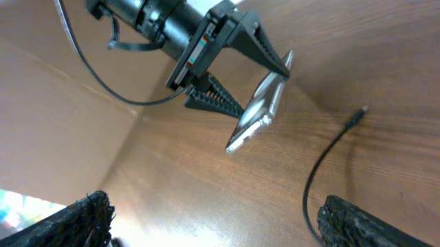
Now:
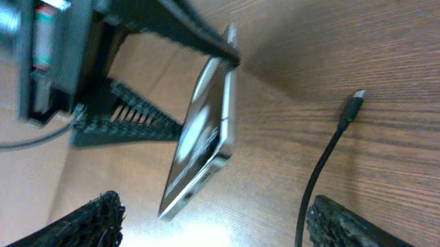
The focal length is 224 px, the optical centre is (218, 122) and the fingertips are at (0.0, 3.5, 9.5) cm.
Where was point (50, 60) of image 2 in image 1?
[195, 61]
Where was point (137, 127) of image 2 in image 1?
[220, 103]
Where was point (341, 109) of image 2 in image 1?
[350, 117]
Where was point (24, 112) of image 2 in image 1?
[170, 83]
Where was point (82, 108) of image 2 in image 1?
[192, 87]
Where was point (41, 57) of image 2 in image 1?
[192, 58]
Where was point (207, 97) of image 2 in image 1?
[264, 95]
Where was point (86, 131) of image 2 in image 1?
[195, 99]
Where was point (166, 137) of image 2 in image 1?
[233, 114]
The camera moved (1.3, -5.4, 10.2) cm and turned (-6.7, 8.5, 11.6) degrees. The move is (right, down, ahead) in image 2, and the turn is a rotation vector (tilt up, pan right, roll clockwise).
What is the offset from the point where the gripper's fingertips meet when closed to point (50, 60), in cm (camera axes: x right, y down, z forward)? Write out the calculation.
Match in image 1: (195, 61)
Lens distortion: small
With the camera's turn undone = (195, 61) rotated by (6.7, -8.5, -11.6) degrees = (144, 39)
Parallax in x = 144 - 50 = 94 px
Pixels from centre = 144 - 218 = -74 px
Depth = (focal length × move right - pixels from centre × move ahead) / parallax = (224 × 1.3 - (-74) × 10.2) / 94 = (291.2 - (-754.8)) / 94 = 1046 / 94 = 11.1 cm
Right of the camera = (x - centre x) × depth / focal length = (50 - 218) × 11.1 / 224 = -8.3 cm
Down from the camera = (y - centre y) × depth / focal length = (60 - 122) × 11.1 / 224 = -3.1 cm
Offset = (right, down, depth) - fingertips = (-8.3, -3.1, 11.1) - (0.0, 3.5, 9.5) = (-8.3, -6.6, 1.6) cm
Between the fingers? no
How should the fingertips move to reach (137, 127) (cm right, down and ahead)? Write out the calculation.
Match in image 1: (220, 103)
Lens distortion: small
With the camera's turn undone = (220, 103) rotated by (6.7, -8.5, -11.6) degrees = (180, 79)
Parallax in y = 79 - 127 = -48 px
Pixels from centre = 79 - 122 = -43 px
Depth = (focal length × move down - pixels from centre × move ahead) / parallax = (224 × (-5.4) - (-43) × 10.2) / (-48) = (-1209.6 - (-438.6)) / (-48) = -771 / (-48) = 16.1 cm
Right of the camera = (x - centre x) × depth / focal length = (137 - 218) × 16.1 / 224 = -5.8 cm
Down from the camera = (y - centre y) × depth / focal length = (127 - 122) × 16.1 / 224 = 0.4 cm
Offset = (right, down, depth) - fingertips = (-5.8, 0.4, 16.1) - (0.0, 3.5, 9.5) = (-5.8, -3.1, 6.6) cm
Between the fingers? no
